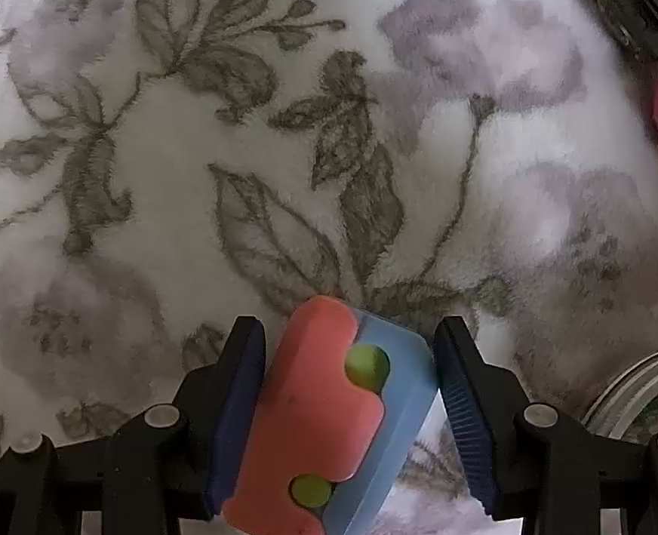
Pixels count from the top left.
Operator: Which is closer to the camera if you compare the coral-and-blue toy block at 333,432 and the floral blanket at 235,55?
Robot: The coral-and-blue toy block
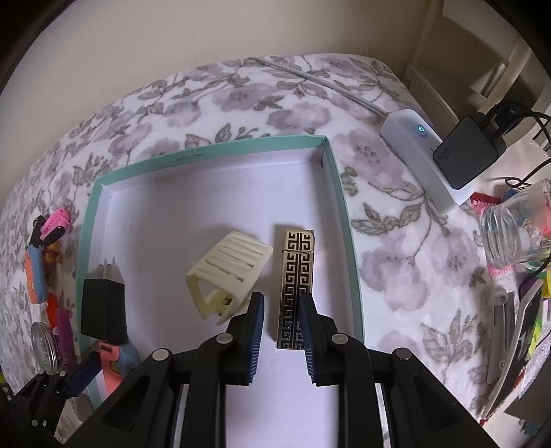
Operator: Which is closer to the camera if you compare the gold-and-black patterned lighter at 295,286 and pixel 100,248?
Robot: The gold-and-black patterned lighter at 295,286
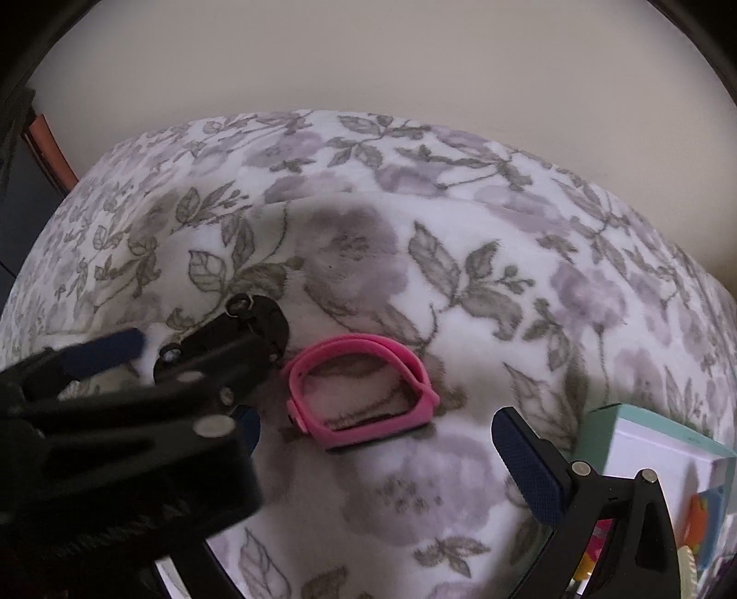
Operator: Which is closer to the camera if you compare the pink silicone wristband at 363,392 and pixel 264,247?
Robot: The pink silicone wristband at 363,392
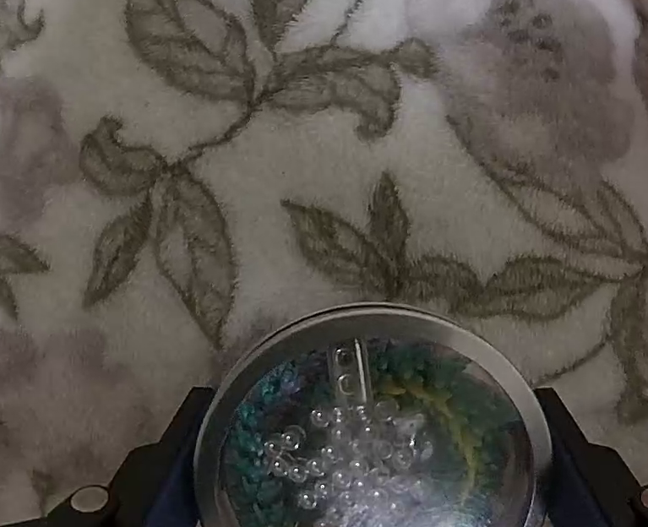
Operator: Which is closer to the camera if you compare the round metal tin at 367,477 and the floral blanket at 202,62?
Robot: The round metal tin
